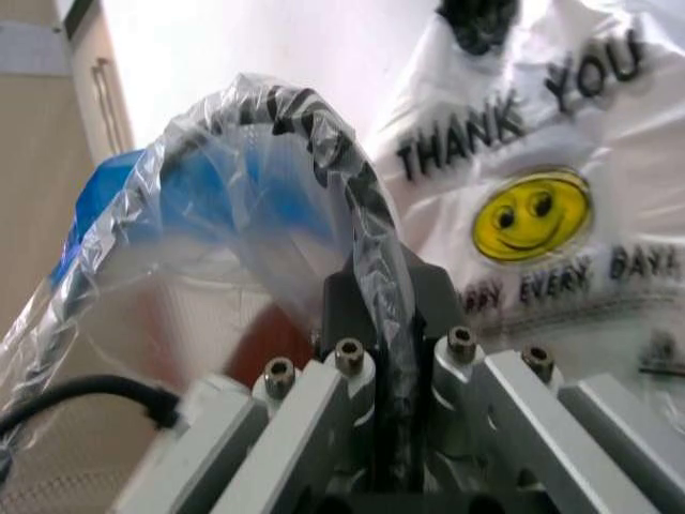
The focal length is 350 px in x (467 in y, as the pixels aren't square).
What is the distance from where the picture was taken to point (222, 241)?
179mm

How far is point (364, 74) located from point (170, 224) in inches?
14.41

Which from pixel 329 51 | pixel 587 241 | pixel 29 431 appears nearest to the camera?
pixel 29 431

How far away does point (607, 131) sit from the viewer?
312mm

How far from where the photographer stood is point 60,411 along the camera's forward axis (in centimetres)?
17.7

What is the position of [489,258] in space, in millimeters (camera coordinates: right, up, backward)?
(165, 1, -379)

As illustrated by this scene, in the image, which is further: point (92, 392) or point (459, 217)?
point (459, 217)

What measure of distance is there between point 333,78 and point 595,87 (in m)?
0.318

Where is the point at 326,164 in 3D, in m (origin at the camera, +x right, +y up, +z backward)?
(-0.004, 0.025, -0.125)

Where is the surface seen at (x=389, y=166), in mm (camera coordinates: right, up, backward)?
(59, 81, -404)

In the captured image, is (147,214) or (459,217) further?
(459,217)

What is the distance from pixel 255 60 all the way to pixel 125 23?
0.413 metres

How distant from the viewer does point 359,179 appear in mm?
120

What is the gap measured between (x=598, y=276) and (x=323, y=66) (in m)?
0.395

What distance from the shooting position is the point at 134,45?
0.767 meters

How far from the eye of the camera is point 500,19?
353 millimetres

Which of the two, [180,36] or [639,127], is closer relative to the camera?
[639,127]

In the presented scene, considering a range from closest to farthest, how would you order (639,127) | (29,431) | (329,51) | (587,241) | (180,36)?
1. (29,431)
2. (639,127)
3. (587,241)
4. (329,51)
5. (180,36)

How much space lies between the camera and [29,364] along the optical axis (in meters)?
0.176

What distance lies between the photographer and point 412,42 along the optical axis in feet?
1.419

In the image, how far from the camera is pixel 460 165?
1.287 ft

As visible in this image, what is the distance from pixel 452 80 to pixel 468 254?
146mm

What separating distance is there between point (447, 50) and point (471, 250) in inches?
6.57
